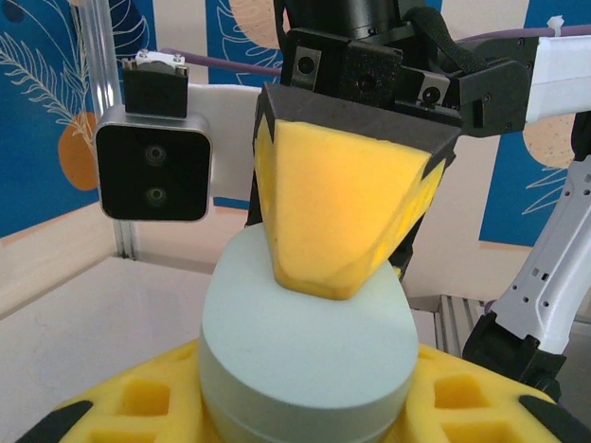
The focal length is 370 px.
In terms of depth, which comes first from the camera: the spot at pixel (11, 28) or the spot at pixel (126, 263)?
The spot at pixel (11, 28)
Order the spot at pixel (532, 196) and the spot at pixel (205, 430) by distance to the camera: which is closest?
The spot at pixel (205, 430)
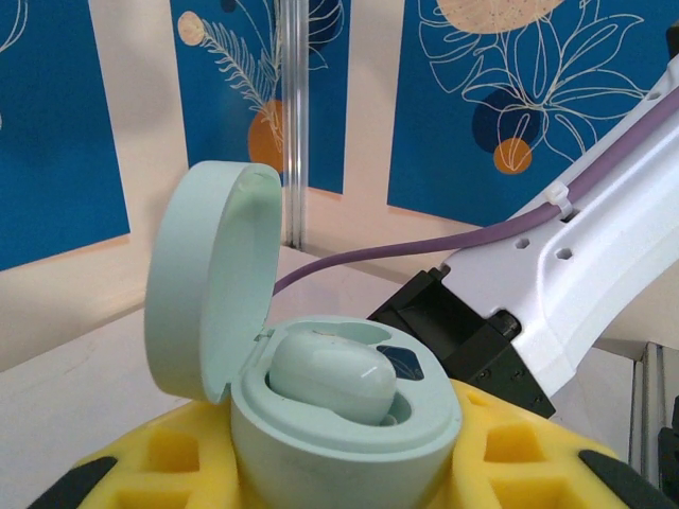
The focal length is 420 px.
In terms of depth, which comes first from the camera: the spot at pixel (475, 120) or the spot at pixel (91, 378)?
The spot at pixel (91, 378)
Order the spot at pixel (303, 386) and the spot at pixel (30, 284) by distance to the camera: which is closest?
The spot at pixel (303, 386)
